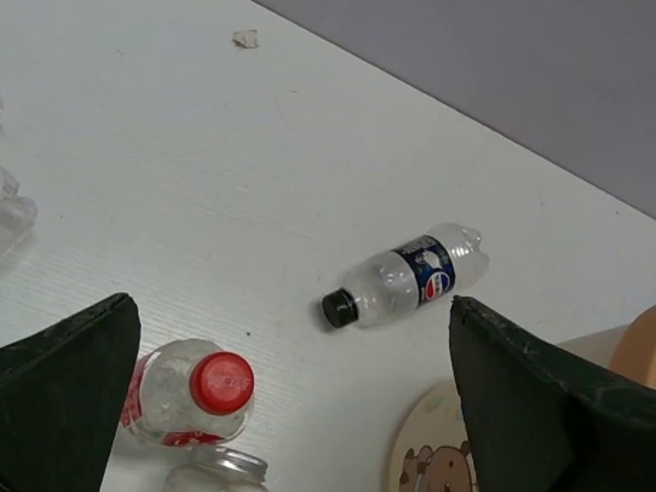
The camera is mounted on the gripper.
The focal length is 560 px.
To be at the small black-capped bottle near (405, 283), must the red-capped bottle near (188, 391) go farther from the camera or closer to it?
farther
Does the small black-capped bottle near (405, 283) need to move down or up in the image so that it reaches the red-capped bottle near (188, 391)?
down
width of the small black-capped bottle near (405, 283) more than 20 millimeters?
yep
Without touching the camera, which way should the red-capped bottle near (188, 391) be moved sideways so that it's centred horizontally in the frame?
right
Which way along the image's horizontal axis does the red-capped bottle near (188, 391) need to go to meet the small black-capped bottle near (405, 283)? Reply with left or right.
right
